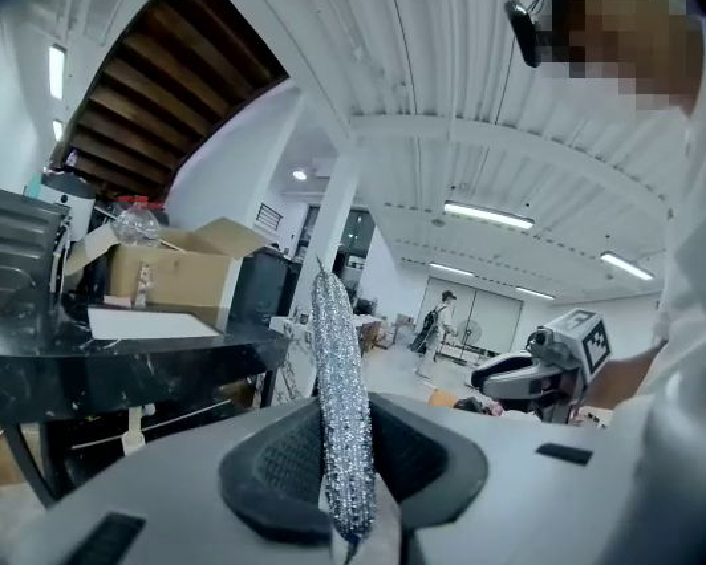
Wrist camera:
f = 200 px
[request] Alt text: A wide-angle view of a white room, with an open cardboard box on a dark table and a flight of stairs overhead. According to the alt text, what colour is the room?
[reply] White
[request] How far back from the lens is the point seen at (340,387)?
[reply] The depth is 8 cm.
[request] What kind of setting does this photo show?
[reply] It shows an indoor room with pale walls, a beamed ceiling and long strip lights.
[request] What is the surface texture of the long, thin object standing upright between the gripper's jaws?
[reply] It looks bumpy and glittery, with a sparkling silver surface.
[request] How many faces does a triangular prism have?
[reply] A triangular prism has five faces.
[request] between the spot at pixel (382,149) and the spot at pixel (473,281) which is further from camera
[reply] The spot at pixel (473,281) sits farther back.
